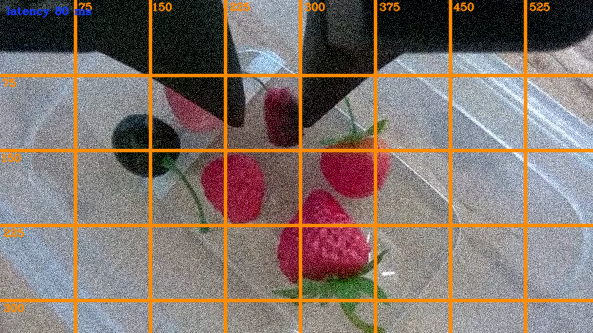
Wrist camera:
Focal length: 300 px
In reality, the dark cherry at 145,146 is 0.023 m wide.
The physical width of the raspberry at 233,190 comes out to 0.023 m.
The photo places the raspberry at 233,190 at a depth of 0.112 m.
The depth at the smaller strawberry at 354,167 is 0.110 m.
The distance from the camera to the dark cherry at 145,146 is 0.118 m.
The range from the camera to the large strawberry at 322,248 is 0.098 m.
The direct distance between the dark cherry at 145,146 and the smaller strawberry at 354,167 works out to 0.081 m.
